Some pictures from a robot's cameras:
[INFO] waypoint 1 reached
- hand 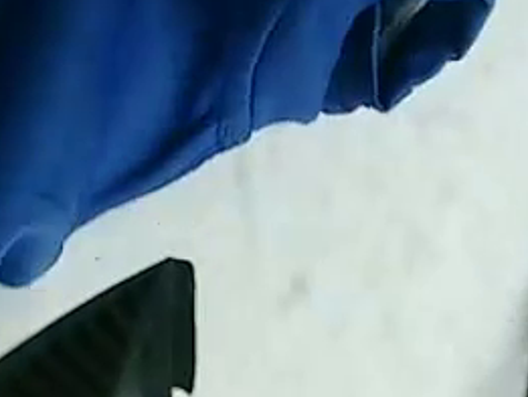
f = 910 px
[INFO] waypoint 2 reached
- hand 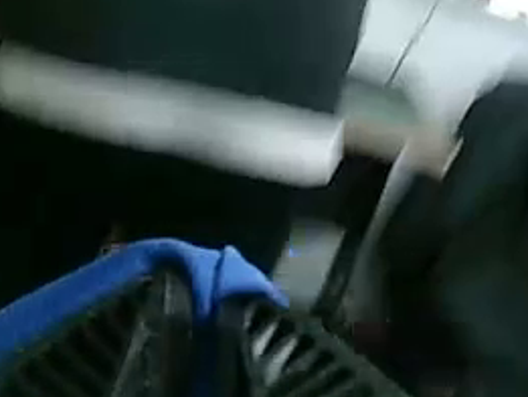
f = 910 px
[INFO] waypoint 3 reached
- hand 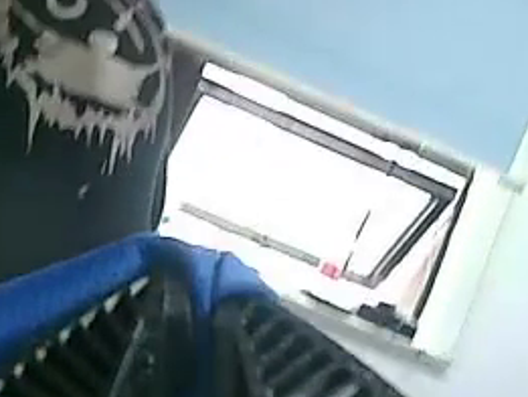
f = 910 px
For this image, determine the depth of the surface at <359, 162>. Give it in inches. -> 95.4
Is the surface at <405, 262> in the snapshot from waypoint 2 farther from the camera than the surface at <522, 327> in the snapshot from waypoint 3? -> no
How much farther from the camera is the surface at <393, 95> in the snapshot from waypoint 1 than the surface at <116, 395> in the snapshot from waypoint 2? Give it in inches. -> 4.8
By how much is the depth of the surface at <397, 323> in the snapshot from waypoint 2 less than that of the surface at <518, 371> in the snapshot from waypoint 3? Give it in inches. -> 27.4
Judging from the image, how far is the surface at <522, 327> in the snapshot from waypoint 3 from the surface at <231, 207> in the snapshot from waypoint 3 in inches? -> 36.8
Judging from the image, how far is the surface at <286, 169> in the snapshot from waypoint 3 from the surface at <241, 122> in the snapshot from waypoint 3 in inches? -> 6.7
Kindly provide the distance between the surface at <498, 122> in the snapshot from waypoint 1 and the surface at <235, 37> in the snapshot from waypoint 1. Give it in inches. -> 3.1
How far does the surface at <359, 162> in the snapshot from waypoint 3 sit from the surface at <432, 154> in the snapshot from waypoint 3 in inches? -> 9.5
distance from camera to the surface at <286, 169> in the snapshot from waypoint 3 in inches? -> 93.9
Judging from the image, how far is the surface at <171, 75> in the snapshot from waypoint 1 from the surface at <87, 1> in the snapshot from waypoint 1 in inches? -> 1.0
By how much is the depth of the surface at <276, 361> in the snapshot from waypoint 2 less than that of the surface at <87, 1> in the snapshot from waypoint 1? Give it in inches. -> 3.7
